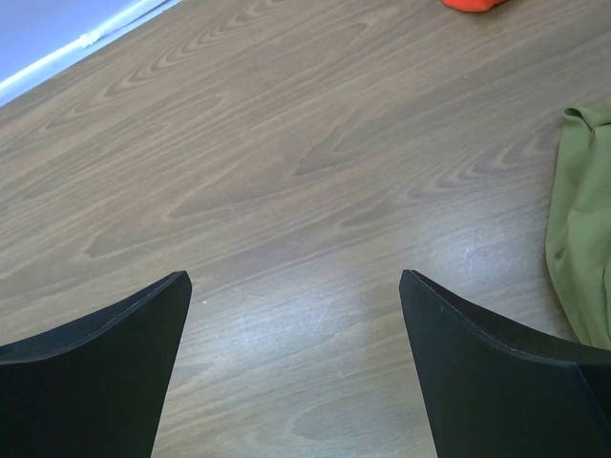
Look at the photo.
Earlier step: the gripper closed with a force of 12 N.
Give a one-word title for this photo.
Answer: Gripper
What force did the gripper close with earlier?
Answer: The gripper closed with a force of 12 N.
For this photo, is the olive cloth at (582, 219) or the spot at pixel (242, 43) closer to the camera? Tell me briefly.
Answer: That would be the olive cloth at (582, 219).
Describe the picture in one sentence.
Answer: Two dark gripper fingers reach over a brown wood-grain surface, with green fabric at the right edge and a bit of something orange-red at the top.
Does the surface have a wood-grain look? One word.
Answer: Yes
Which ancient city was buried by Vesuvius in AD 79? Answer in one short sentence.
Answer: Pompeii was buried by the eruption of Vesuvius in AD 79.
